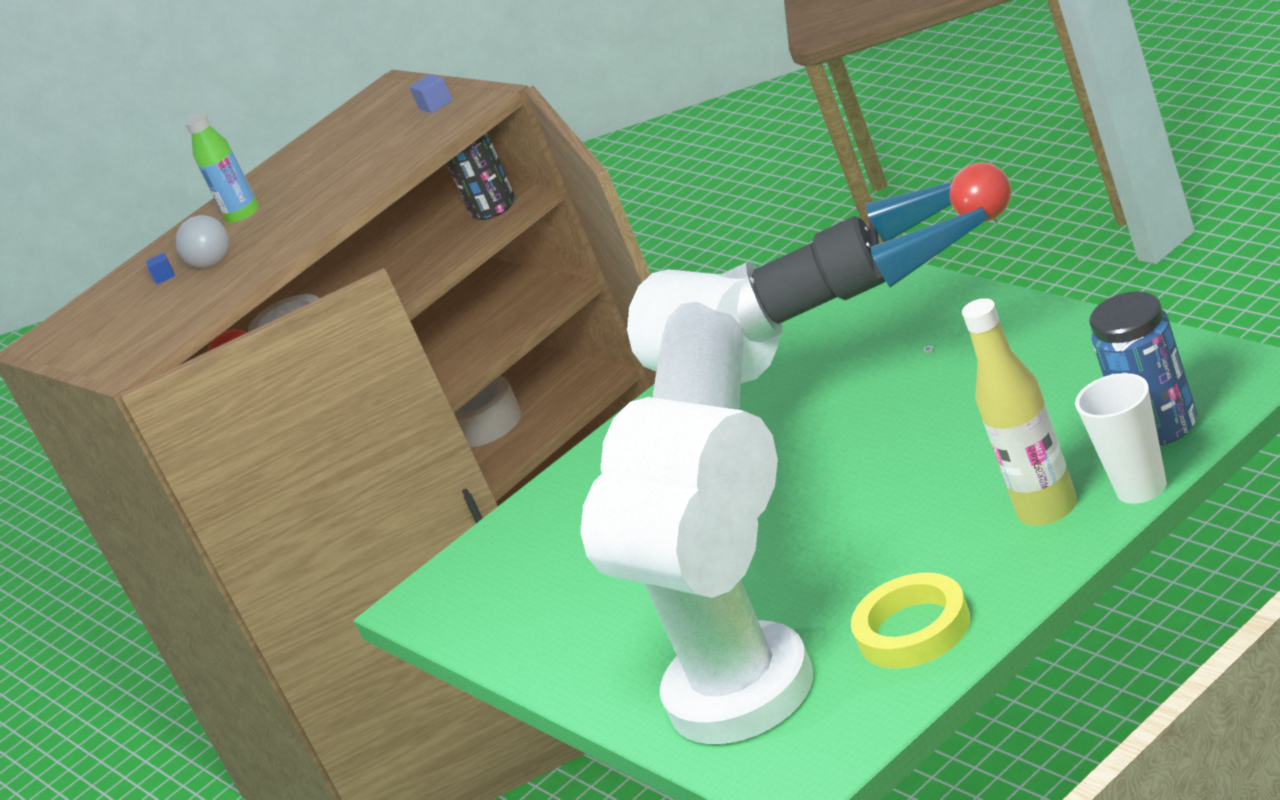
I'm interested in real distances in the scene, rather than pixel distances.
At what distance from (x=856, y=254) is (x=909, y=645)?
0.45 meters

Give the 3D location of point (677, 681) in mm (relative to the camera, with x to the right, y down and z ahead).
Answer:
(35, 261, 2471)

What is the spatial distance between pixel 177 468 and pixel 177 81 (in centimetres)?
208.5

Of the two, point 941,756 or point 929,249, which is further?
point 941,756

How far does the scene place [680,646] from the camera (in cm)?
241.2

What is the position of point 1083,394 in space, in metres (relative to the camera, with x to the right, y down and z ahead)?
(0.414, -0.005, 2.493)

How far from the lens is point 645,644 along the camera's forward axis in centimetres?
260.2

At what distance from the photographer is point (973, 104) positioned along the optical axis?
4.77 m

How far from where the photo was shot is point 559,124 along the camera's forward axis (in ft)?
11.13

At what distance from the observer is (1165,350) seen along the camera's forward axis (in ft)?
8.26

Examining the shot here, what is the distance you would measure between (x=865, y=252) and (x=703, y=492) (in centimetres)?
44.4

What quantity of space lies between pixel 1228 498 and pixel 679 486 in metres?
1.43

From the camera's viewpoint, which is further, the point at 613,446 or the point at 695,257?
the point at 695,257

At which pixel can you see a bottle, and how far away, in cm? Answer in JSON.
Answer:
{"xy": [1018, 423], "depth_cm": 247.1}

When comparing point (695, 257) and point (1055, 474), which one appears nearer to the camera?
point (1055, 474)

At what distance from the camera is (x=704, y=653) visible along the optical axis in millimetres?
2403

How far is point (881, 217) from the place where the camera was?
2.71m

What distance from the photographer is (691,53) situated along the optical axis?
514.0 centimetres
